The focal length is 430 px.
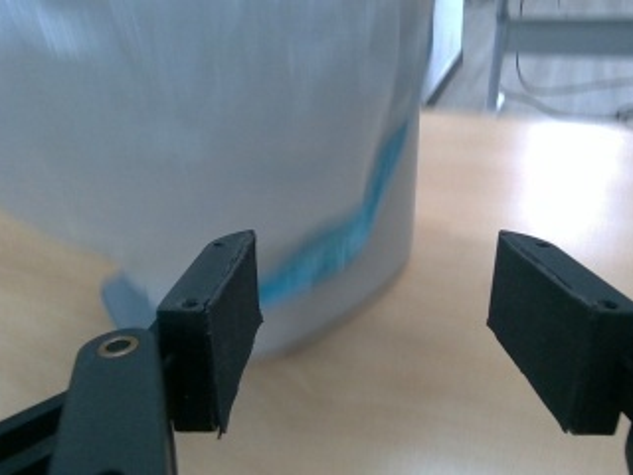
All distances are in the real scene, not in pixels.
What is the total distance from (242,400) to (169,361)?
188 millimetres

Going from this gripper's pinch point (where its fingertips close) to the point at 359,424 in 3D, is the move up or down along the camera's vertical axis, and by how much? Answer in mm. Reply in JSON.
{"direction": "down", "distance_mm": 90}

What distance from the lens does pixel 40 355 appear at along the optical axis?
0.951 feet

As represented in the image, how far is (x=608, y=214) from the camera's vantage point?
0.313m

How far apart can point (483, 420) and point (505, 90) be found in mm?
2079

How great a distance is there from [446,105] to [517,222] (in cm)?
175.5

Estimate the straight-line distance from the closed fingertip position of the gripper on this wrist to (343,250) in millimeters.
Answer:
98

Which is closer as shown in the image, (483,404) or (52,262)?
(483,404)

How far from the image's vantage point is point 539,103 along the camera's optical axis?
1820 millimetres

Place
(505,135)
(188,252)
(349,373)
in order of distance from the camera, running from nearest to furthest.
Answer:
(188,252) < (349,373) < (505,135)

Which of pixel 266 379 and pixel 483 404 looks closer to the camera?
pixel 483 404

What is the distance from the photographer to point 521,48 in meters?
1.634

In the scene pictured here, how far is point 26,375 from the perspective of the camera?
0.279 metres

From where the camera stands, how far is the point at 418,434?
21.2 centimetres

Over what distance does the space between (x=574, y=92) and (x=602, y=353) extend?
2.221 m

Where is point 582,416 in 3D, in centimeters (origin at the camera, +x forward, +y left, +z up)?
(6.9, -4.5, -3.0)

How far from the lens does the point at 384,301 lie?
0.921ft

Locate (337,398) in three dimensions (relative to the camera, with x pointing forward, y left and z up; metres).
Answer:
(0.234, -0.012, -0.088)

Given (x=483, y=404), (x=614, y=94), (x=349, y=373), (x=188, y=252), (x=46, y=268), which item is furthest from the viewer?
(x=614, y=94)

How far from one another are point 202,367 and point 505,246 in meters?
0.065

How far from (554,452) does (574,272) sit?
166 millimetres

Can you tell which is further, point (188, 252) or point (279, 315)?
point (279, 315)

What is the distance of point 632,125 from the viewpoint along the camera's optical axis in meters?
1.573

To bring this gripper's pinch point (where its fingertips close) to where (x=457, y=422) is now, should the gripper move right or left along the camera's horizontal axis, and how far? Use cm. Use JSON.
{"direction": "right", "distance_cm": 5.7}

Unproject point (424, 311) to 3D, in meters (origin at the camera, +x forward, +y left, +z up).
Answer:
(0.270, -0.069, -0.047)

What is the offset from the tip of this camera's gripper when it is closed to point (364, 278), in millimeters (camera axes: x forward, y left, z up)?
(152, -16, -18)

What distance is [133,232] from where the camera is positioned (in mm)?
163
